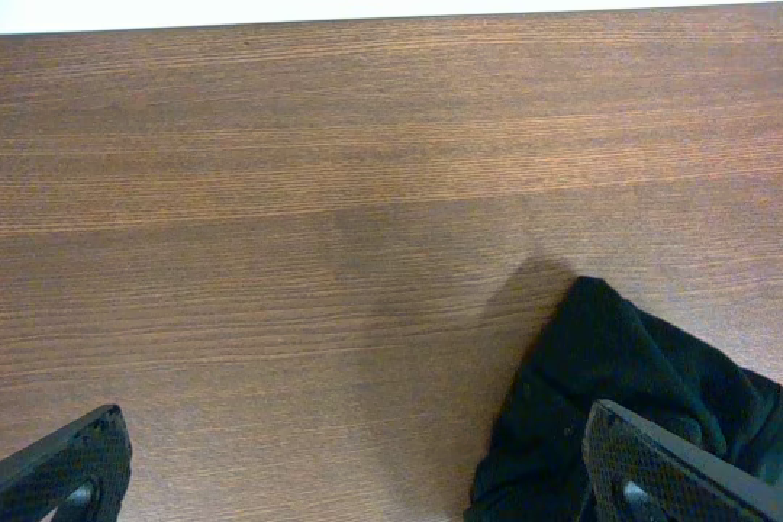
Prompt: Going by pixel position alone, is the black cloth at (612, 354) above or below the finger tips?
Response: above

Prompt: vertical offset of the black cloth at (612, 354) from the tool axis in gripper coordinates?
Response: 119 mm down

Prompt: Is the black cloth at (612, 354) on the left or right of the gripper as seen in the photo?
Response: right

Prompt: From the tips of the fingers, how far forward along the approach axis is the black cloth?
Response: 181 mm

